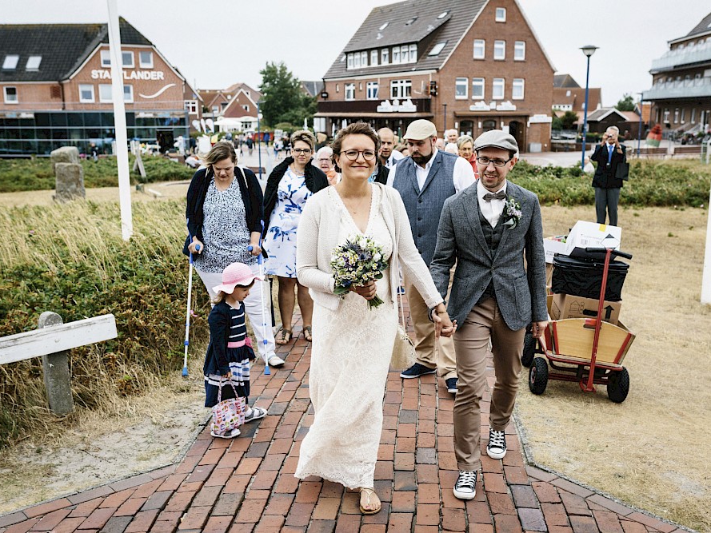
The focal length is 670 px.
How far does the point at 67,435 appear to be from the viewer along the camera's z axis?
4.84 m

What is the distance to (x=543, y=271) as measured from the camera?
4.00 meters

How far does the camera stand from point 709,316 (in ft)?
26.3

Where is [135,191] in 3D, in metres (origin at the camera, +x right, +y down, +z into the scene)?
(-7.17, -2.45, 21.91)

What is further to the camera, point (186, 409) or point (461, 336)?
point (186, 409)

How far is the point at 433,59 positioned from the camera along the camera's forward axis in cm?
4749

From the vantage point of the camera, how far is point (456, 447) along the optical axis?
394 cm

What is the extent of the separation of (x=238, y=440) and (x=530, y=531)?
82.4 inches

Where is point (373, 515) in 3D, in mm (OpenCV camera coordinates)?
(98, 1391, 3730)

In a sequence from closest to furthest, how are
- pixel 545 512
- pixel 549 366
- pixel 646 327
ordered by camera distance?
pixel 545 512 → pixel 549 366 → pixel 646 327

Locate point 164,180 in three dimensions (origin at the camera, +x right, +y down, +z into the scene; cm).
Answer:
(-735, -332, 2582)

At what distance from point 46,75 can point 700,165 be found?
42012 mm

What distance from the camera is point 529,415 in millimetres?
5142

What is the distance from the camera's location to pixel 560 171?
22733 millimetres

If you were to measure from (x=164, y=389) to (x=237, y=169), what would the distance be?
1.97 metres

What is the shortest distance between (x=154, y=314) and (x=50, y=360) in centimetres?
145

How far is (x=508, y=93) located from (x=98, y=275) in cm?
4570

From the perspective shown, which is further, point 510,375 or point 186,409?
point 186,409

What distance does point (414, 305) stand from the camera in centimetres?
564

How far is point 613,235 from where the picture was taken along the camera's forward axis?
224 inches

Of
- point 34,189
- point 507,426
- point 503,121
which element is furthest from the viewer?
point 503,121

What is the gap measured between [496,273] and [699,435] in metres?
2.22

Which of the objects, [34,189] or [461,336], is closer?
[461,336]
